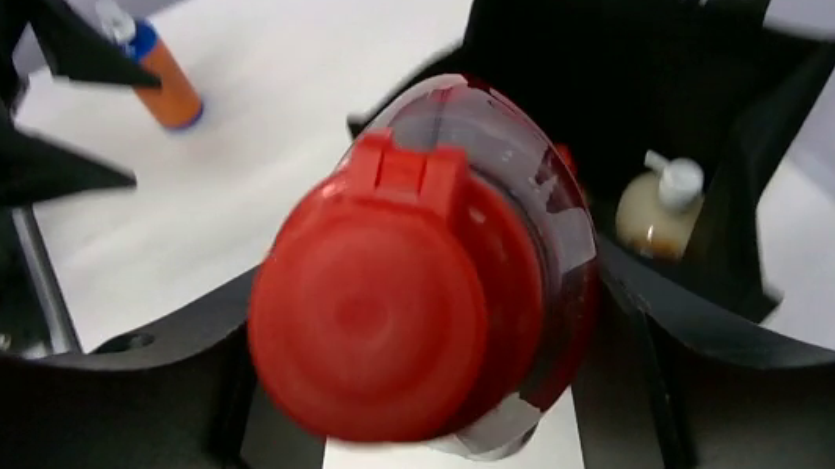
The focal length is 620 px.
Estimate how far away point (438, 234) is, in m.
0.069
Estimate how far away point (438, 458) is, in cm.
53.4
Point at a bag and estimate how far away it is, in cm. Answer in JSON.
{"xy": [625, 65], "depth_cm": 46.1}
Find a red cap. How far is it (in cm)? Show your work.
Position in the image: (366, 308)
Edge pixels: (255, 288), (481, 288)
Apparent size = 481 - 255 = 226 px
True size ≈ 2.6 cm
Distance from the camera = focal length * true size / apparent size = 620 * 2.6 / 226 = 7.1 cm
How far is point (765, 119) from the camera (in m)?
0.371
